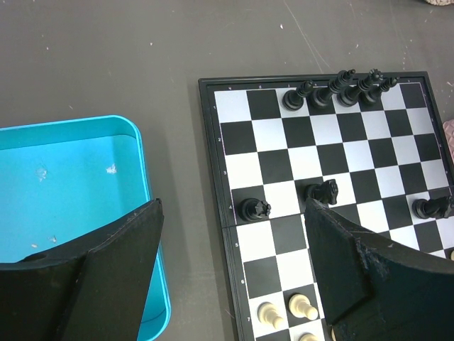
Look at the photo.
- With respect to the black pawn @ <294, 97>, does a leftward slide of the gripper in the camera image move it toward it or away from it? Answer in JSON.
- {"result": "away from it"}
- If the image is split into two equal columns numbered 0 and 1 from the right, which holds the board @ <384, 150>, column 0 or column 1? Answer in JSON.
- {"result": "column 0"}
